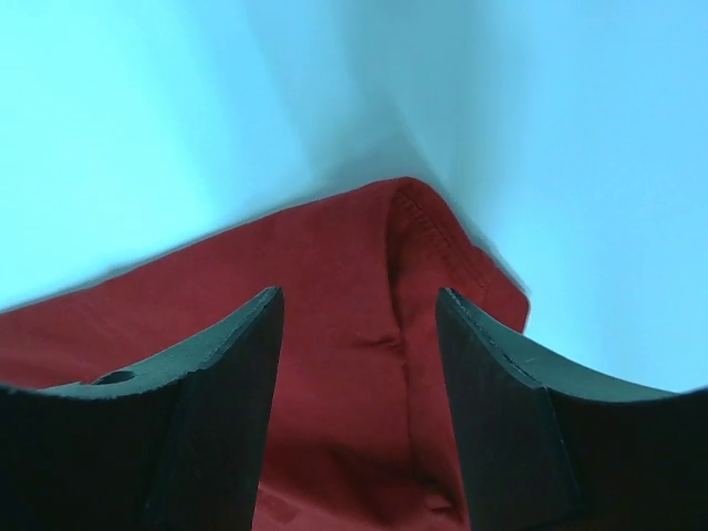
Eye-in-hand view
Of the spot at (599, 122) and the spot at (163, 405), which has the smaller depth?
The spot at (163, 405).
What is the distance between the spot at (498, 389) and the spot at (505, 231), measured point to point? Roughly is fine. Write numbers in words.
Four inches.
Give me the depth of the shirt @ (415, 237). Roughly is fine. Write numbers in words.
Seven inches.
I want to know how far the spot at (501, 206) is from the camera. Roughly is fine. Write numbers in words.
Seven inches.
What's the z-distance of the spot at (330, 49) from the camera? Roughly is fine. Write numbers in words.
Seven inches.
Measure the straight-line distance from the shirt @ (415, 237) to the spot at (599, 122). Roughly is fine. Write numbers in words.
Three inches.
